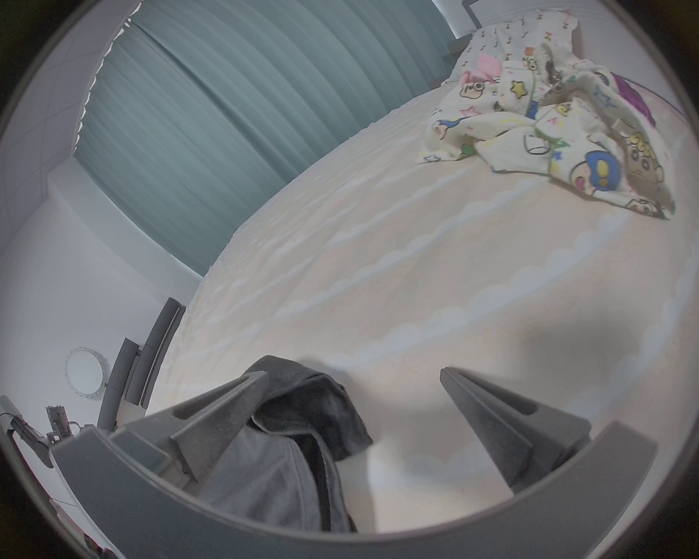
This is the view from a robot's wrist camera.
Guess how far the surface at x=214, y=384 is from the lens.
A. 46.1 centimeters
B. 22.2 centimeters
B

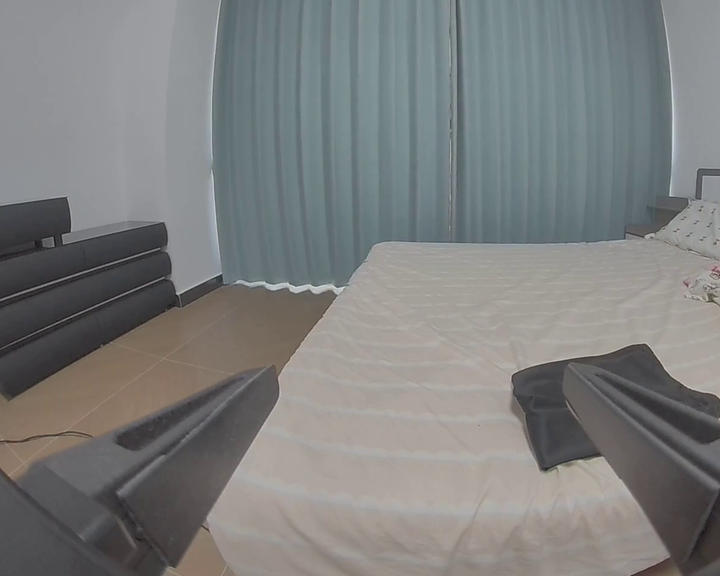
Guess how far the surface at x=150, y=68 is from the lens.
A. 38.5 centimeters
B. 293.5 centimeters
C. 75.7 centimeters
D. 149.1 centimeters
D

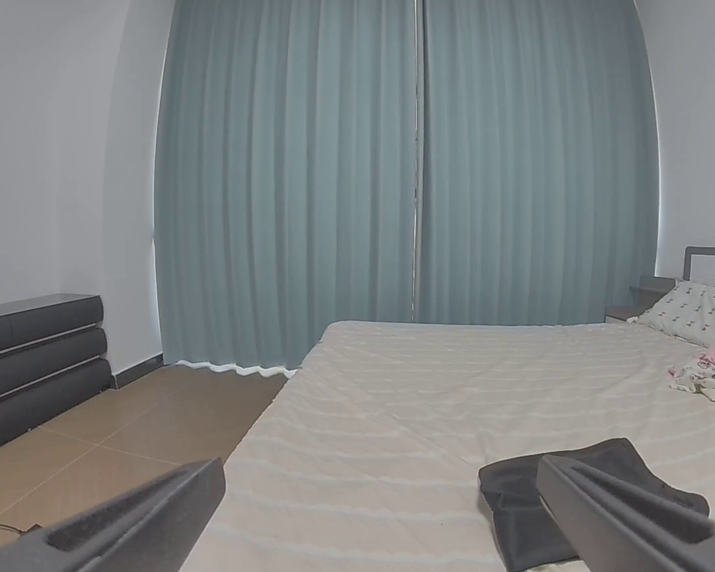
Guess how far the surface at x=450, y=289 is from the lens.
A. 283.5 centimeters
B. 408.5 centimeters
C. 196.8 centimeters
C

